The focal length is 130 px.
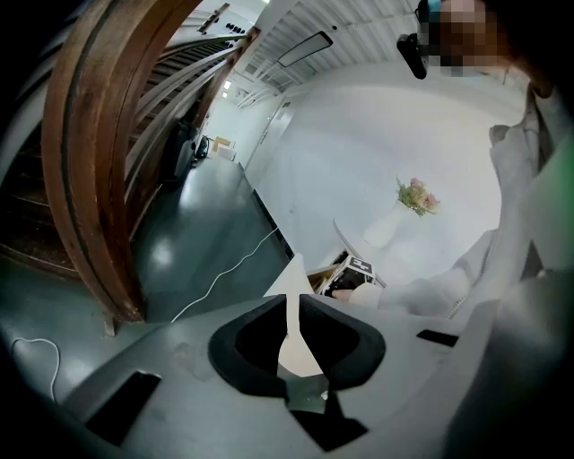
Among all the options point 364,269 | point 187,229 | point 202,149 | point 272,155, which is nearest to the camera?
point 364,269

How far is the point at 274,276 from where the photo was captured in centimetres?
108.7

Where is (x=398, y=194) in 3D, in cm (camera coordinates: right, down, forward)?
(41.5, -13.1, 42.7)

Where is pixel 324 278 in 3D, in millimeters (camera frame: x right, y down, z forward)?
(117, 166, 436)

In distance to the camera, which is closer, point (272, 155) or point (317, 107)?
point (317, 107)

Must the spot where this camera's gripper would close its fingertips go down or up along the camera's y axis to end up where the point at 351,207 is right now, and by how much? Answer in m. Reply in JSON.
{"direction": "up", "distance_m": 0.222}

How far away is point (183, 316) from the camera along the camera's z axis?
0.504 meters

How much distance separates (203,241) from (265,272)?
0.565 m

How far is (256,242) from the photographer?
4.369 feet

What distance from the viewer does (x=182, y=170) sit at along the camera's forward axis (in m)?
1.244

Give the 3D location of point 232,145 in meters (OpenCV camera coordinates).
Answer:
(-2.204, -3.257, 4.559)

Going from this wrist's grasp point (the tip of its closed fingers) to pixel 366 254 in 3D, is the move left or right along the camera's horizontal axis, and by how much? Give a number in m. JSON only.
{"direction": "right", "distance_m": 0.214}

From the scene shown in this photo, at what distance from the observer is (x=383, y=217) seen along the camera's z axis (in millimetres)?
455

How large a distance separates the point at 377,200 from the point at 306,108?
1.826 meters

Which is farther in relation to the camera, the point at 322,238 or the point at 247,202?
the point at 247,202

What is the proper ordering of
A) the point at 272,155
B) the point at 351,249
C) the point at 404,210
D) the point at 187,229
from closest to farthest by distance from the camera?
the point at 351,249 < the point at 404,210 < the point at 187,229 < the point at 272,155

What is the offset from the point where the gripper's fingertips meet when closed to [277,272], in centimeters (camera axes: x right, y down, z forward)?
(-11.2, 32.1, 103.8)

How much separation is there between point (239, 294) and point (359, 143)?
1501mm

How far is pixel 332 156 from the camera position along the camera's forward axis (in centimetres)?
119.2

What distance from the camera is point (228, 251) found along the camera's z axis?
1042mm

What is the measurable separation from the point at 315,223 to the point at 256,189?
1514 mm

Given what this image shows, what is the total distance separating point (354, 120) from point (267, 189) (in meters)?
1.432

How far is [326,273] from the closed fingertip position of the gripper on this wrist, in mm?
362

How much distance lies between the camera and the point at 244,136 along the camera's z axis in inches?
152.06

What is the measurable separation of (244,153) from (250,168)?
1.031 metres

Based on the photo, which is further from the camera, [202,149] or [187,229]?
[202,149]

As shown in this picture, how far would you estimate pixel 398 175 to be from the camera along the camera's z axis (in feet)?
2.420
